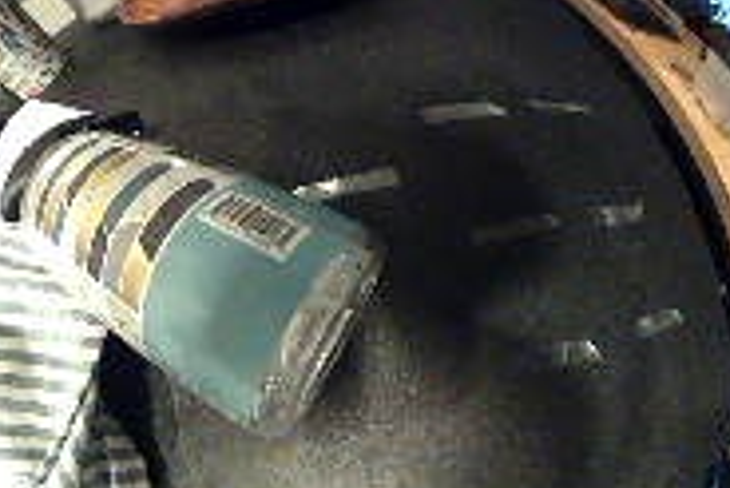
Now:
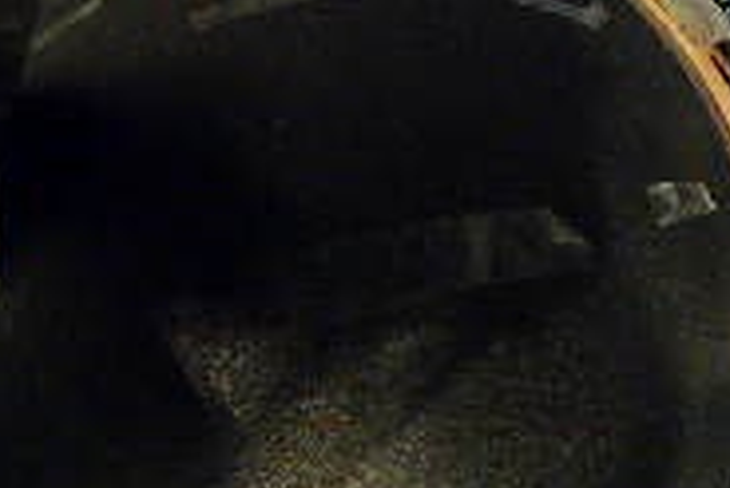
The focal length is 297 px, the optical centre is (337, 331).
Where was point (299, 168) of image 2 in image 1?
[517, 325]
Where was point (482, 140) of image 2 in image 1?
[569, 315]
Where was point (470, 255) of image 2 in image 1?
[560, 357]
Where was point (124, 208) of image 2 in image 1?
[459, 328]
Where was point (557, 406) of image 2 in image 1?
[583, 407]
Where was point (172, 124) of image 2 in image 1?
[474, 297]
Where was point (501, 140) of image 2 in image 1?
[575, 314]
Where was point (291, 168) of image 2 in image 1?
[515, 325]
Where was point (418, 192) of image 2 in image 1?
[548, 336]
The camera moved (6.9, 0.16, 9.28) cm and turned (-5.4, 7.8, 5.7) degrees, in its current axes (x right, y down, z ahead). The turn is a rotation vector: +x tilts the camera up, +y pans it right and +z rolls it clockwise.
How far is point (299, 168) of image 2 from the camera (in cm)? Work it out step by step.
In image 1: (517, 325)
Lens distortion: too large to triangulate
Depth by eye ≈ 3.9 cm
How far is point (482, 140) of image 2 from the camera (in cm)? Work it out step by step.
In image 1: (569, 315)
Lens distortion: too large to triangulate
Depth by eye ≈ 4.1 cm
